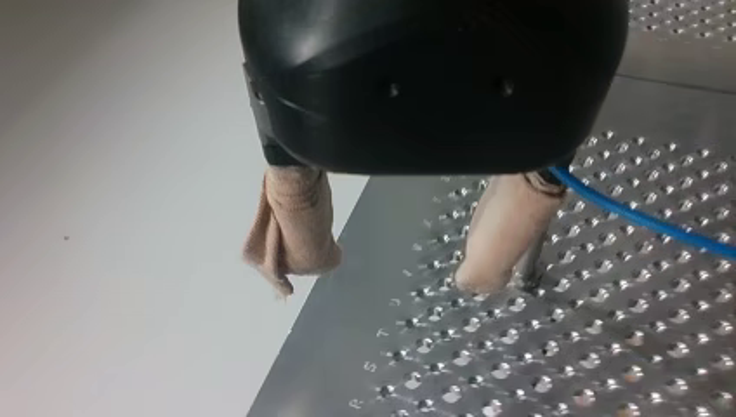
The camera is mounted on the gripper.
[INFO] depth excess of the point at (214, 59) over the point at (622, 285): 17 cm.
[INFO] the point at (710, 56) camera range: 41 cm.
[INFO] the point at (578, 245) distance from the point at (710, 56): 22 cm.
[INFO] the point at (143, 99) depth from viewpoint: 43 cm.
